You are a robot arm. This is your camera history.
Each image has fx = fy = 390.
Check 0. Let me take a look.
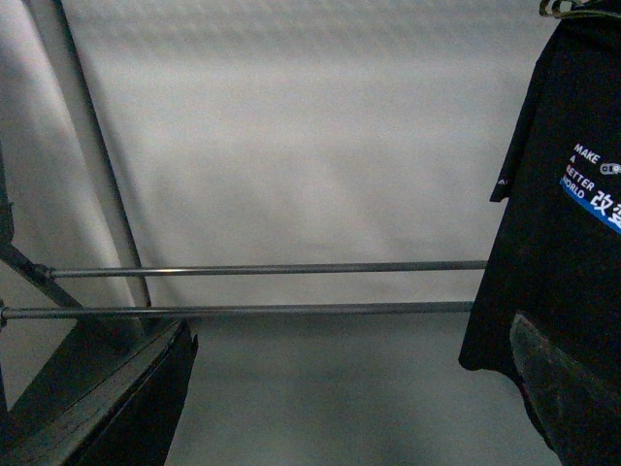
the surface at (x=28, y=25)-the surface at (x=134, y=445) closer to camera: the surface at (x=134, y=445)
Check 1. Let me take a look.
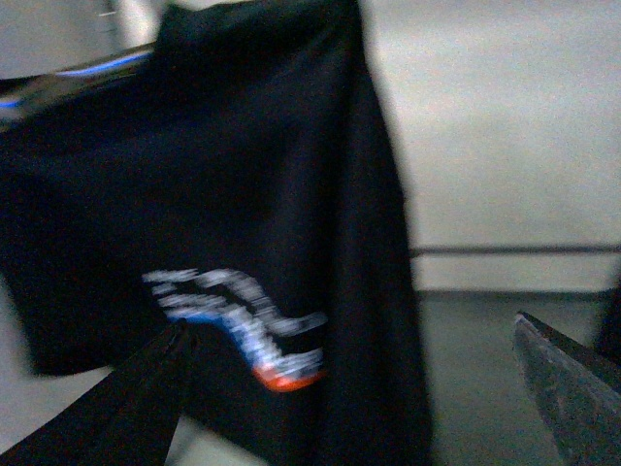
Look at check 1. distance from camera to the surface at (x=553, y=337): 8.6 centimetres
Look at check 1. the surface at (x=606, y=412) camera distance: 7.1 centimetres
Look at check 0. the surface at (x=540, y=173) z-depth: 63.4 centimetres
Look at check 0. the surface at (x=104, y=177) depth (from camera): 135.8 centimetres
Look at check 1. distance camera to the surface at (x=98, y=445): 6.4 centimetres
